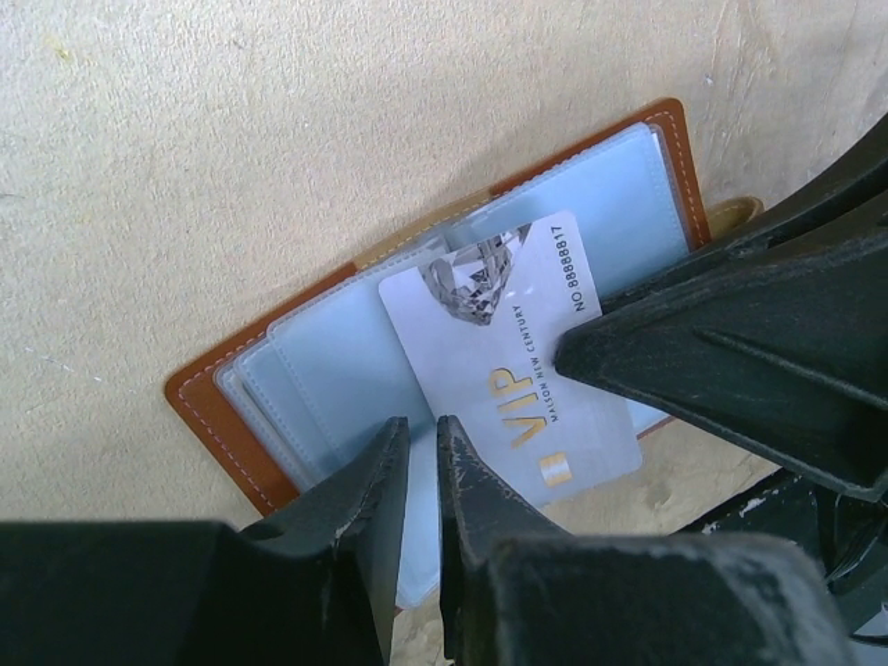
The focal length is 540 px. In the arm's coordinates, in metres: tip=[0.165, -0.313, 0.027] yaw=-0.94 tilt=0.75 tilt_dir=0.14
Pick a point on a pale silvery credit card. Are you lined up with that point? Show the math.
Pale silvery credit card: at (479, 315)
Where the gripper would land if lowered straight down: (417, 425)
Error right in the image: about 0.015 m
Error up in the image: about 0.031 m
Image right, in the arm's axes = (cos(yaw), sin(yaw)) = (cos(-0.94), sin(-0.94)) = (0.590, -0.808)
Image up, in the arm's axes = (-sin(yaw), cos(yaw)) = (0.808, 0.590)
Move = error right * image right + error up * image up = 0.015 * (0.590, -0.808) + 0.031 * (0.808, 0.590) = (0.034, 0.006) m
Goal = tip + move = (0.165, -0.313) + (0.034, 0.006) = (0.199, -0.307) m
Length of the move = sqrt(0.034^2 + 0.006^2) = 0.035 m
Lined up (within 0.02 m)? 0.035 >= 0.02, so no
